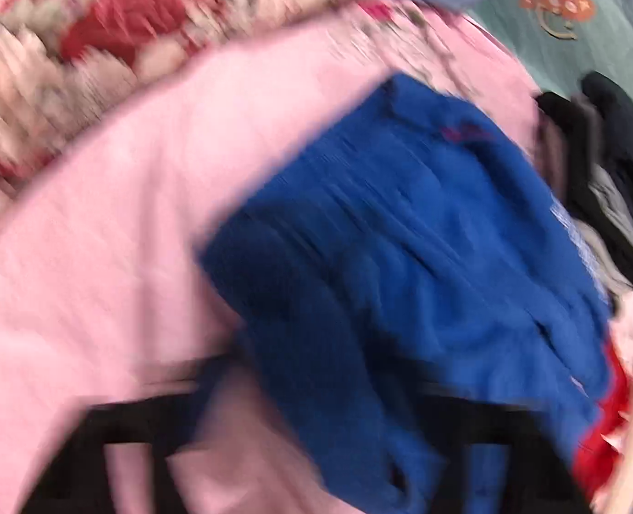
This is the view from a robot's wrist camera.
### Could you check which is nearer to the camera, pixel (x=262, y=281) or pixel (x=242, y=152)?
1) pixel (x=242, y=152)
2) pixel (x=262, y=281)
2) pixel (x=262, y=281)

### Could you check which is nearer to the camera, pixel (x=510, y=98) or pixel (x=115, y=171)?
1) pixel (x=510, y=98)
2) pixel (x=115, y=171)
2) pixel (x=115, y=171)

### Could you check which is nearer to the camera, pixel (x=134, y=61) or pixel (x=129, y=127)?
1) pixel (x=134, y=61)
2) pixel (x=129, y=127)
1) pixel (x=134, y=61)

### How far is pixel (x=274, y=240) from me, looking through this camera?
1) 63 millimeters
2) 35 millimeters
3) 116 millimeters
3) 116 millimeters

